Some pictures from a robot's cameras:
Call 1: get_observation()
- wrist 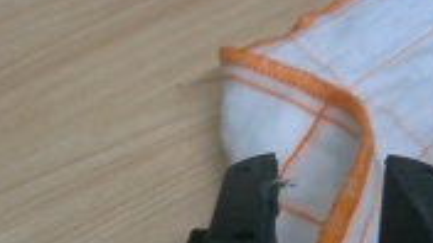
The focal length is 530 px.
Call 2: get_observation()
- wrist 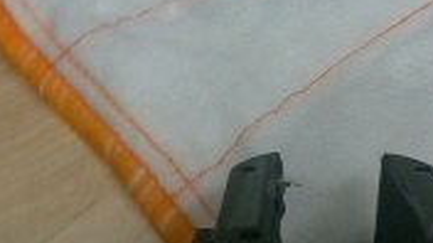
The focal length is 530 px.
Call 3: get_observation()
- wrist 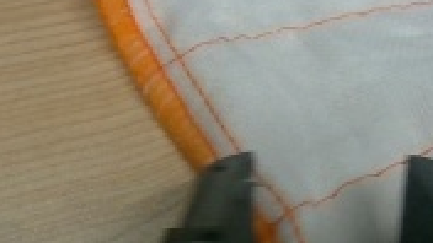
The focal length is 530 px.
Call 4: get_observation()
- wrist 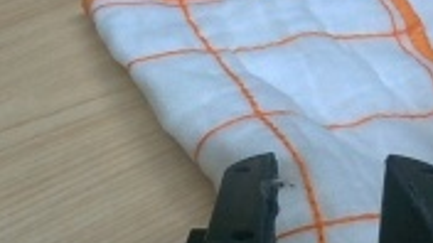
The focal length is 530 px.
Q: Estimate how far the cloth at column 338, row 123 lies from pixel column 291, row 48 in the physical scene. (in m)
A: 0.04 m
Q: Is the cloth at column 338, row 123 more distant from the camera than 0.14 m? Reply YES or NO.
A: YES
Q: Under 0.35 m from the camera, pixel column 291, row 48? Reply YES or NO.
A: YES
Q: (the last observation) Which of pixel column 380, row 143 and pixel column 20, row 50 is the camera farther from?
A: pixel column 20, row 50
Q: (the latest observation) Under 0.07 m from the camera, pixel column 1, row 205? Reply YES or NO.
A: NO
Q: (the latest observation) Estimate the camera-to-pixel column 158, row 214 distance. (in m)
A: 0.17 m
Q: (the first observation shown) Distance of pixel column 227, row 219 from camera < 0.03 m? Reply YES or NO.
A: NO
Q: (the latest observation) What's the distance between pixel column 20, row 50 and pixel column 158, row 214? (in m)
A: 0.09 m
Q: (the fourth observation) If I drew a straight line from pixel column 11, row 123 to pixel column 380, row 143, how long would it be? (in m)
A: 0.13 m
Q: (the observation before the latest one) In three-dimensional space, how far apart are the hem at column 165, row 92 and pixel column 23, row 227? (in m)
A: 0.04 m
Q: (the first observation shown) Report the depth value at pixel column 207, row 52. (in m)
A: 0.24 m
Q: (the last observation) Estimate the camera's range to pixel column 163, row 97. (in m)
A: 0.19 m
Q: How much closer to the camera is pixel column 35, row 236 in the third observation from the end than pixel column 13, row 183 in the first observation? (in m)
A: 0.08 m
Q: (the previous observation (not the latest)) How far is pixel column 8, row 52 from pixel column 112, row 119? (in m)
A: 0.03 m
